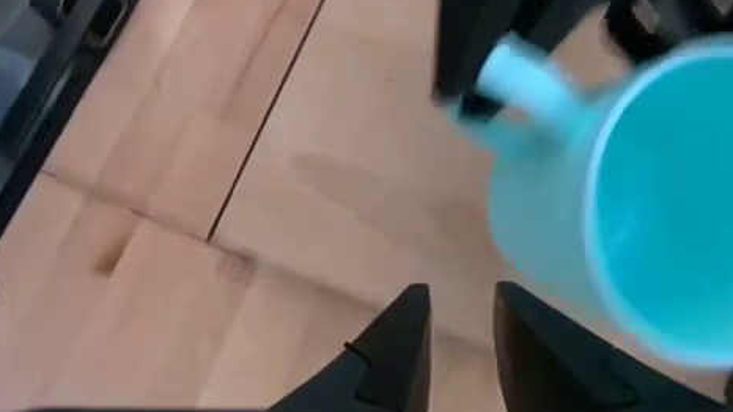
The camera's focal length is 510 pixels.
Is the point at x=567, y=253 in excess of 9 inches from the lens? No
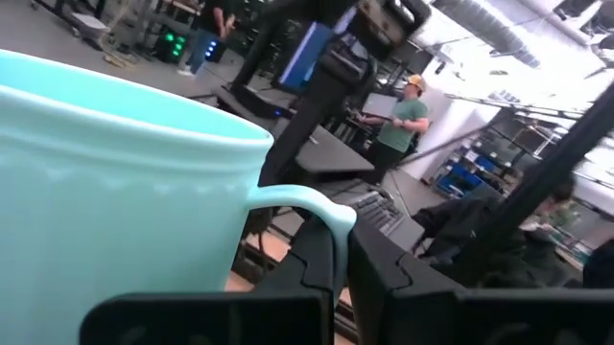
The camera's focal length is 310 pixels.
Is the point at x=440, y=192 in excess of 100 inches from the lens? Yes
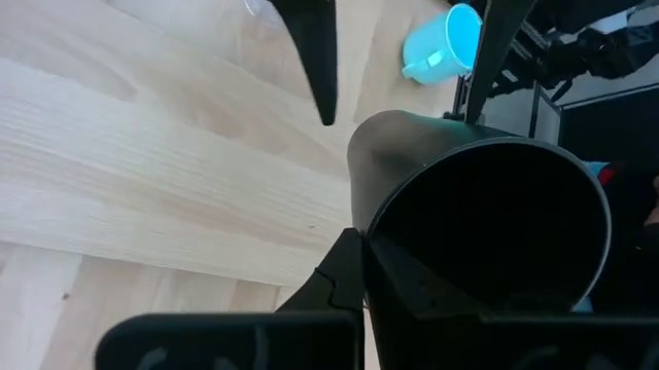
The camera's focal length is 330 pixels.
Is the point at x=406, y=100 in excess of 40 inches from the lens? No
